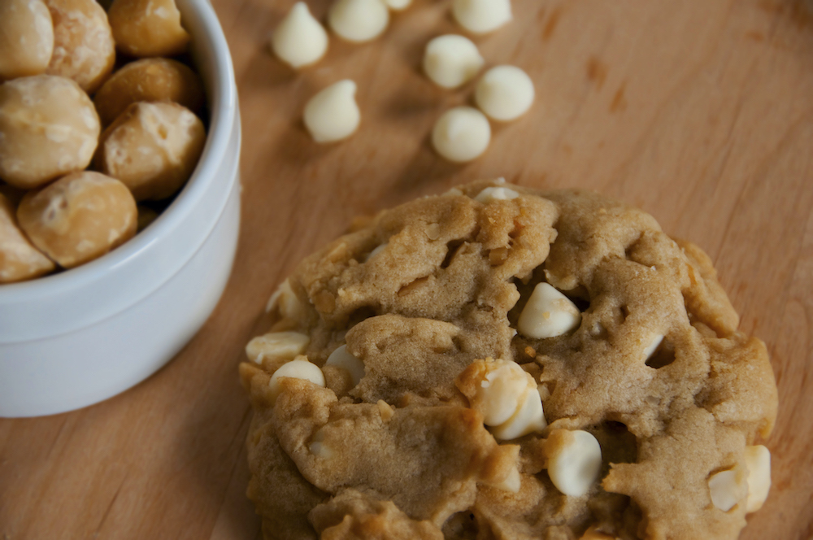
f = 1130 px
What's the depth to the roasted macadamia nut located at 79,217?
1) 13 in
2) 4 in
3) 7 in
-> 3)
